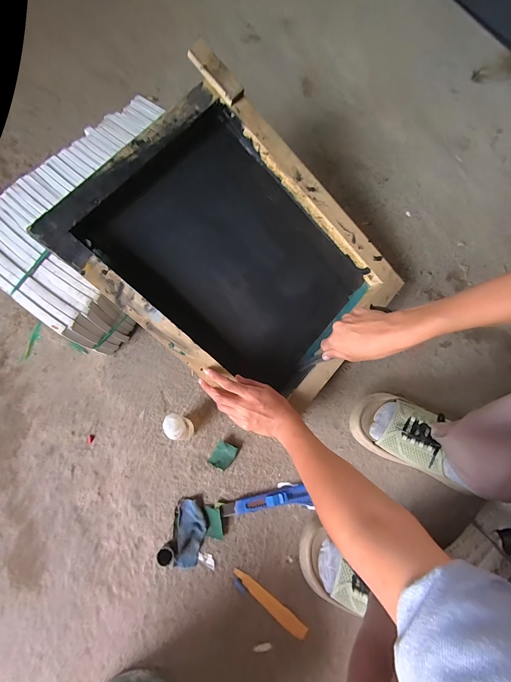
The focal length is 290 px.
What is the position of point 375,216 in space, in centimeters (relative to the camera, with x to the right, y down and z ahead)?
(26.9, -27.8, 65.2)

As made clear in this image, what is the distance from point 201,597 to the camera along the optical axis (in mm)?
439

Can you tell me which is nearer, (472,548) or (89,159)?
(472,548)

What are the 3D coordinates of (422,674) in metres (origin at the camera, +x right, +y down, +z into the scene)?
(0.085, 0.170, 0.149)

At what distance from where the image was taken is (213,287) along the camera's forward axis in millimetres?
493

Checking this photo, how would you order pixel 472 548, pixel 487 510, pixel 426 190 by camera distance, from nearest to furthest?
pixel 472 548
pixel 487 510
pixel 426 190

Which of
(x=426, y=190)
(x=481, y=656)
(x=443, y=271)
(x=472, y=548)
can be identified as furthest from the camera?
(x=426, y=190)

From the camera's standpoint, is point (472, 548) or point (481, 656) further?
point (472, 548)

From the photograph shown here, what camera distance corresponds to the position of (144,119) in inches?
21.99

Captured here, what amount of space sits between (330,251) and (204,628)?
0.64 metres

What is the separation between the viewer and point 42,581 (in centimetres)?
44.3

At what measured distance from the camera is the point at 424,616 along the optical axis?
0.16 m

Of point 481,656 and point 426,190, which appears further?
point 426,190

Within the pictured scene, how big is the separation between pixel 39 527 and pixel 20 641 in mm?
143

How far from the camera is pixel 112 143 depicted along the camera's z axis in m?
0.53

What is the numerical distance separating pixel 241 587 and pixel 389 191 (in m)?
0.82

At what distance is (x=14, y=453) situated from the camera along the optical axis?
503mm

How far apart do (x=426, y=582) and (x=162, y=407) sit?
44.2cm

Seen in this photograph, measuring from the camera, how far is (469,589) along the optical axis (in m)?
0.16

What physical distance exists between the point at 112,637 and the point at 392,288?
70.7 centimetres

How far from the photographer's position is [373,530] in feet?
0.76

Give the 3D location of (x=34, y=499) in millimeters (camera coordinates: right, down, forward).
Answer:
(-365, 261, 481)

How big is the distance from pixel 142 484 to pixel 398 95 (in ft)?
3.49
